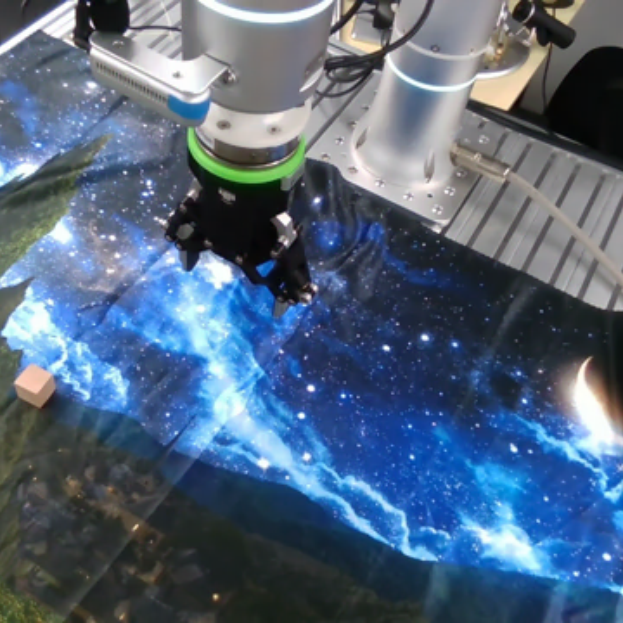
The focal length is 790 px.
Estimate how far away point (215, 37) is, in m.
0.483
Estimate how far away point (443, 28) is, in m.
0.950
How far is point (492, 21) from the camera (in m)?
0.962
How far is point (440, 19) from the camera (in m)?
0.944
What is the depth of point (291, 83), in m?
0.512
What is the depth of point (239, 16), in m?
0.466
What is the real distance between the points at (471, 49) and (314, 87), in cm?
51.9
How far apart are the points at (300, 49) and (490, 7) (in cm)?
53.8
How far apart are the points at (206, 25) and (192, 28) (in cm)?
1.4
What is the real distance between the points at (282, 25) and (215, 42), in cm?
4.3
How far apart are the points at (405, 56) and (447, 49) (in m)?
0.058
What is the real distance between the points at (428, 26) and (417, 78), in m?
0.073
